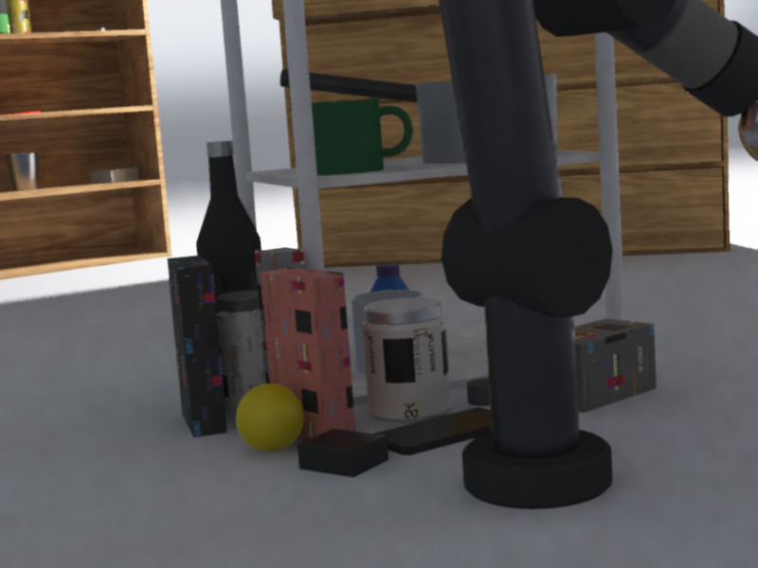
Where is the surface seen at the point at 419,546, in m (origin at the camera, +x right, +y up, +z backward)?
(0.030, -0.198, -0.894)

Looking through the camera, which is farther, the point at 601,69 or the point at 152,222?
the point at 152,222

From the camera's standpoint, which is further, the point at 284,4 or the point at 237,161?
the point at 237,161

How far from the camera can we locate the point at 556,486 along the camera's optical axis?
3.115ft

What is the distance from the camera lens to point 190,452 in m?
1.188

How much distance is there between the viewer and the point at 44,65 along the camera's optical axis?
9.306 ft

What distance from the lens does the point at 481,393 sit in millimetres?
1281

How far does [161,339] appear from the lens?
1798 mm

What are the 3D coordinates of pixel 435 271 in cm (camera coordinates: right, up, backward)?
(10.9, 2.5, -229.9)

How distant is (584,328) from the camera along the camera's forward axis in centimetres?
129.7

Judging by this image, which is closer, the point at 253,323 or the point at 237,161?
the point at 253,323

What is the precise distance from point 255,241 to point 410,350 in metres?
0.253

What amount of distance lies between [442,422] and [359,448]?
5.87 inches

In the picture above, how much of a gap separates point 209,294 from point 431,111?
363mm

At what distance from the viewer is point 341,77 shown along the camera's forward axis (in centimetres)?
145.2

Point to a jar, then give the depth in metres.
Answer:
[240,346], 1.294 metres

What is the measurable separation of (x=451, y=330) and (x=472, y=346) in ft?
0.386

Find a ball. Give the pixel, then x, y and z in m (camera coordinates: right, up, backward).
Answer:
[269,417], at (-0.105, -0.128, -1.135)

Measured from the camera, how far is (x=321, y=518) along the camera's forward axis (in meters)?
0.971
